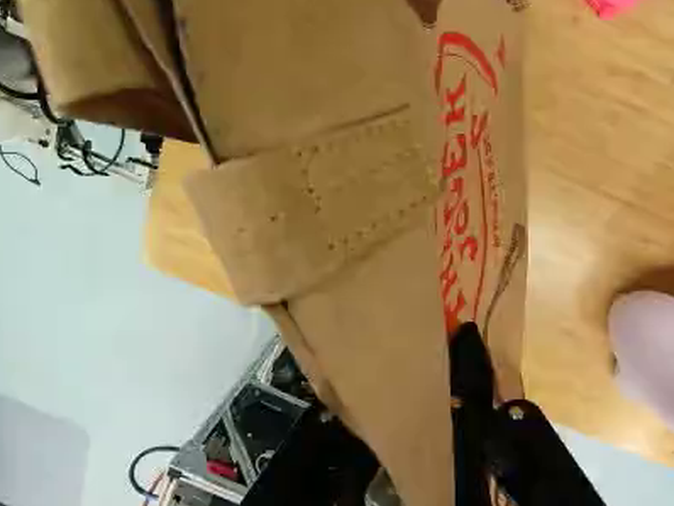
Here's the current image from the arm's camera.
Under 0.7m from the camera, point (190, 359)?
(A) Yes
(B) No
B

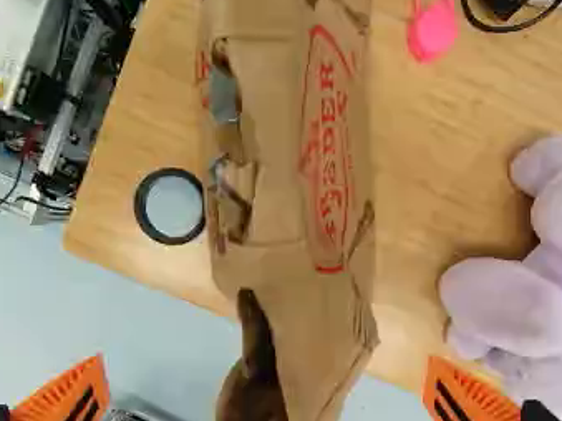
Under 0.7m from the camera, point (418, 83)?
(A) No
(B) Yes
B

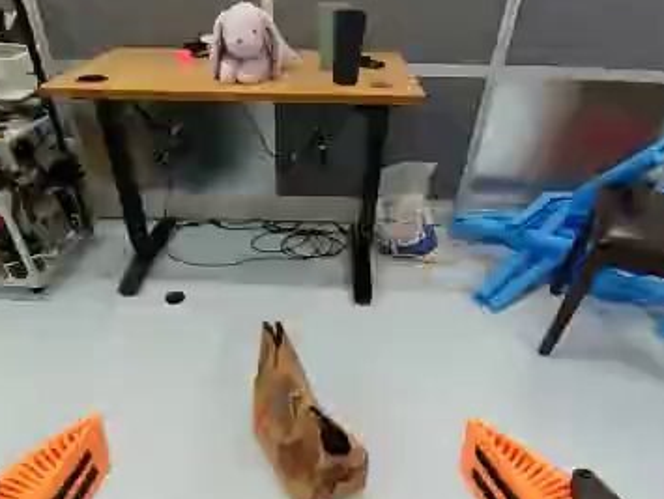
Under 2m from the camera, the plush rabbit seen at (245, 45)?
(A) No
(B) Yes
B

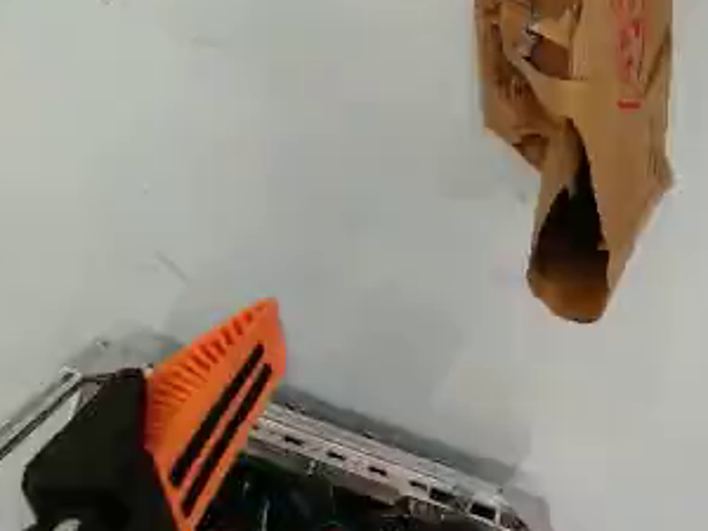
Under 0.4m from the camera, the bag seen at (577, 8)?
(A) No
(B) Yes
B

